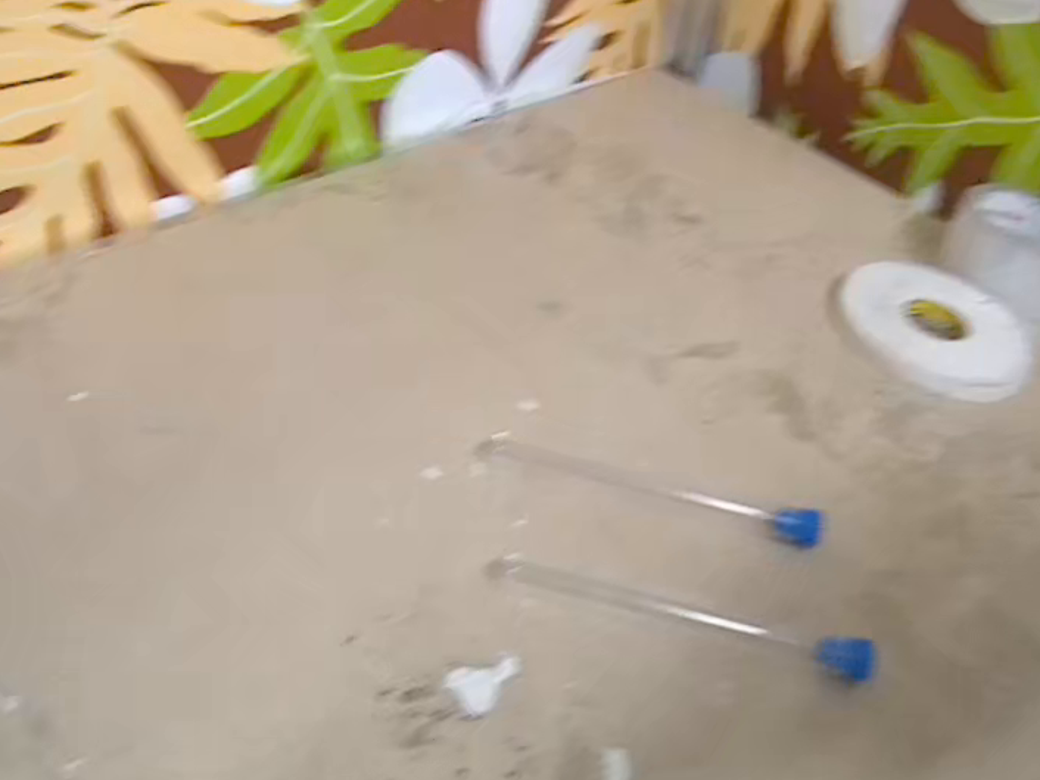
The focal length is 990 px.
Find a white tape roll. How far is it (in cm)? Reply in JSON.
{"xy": [928, 320], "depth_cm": 62.3}
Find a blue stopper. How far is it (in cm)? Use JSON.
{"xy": [840, 652], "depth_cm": 41.7}
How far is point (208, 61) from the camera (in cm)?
56.8
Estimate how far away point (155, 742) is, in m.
0.344
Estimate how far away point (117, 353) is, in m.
0.478
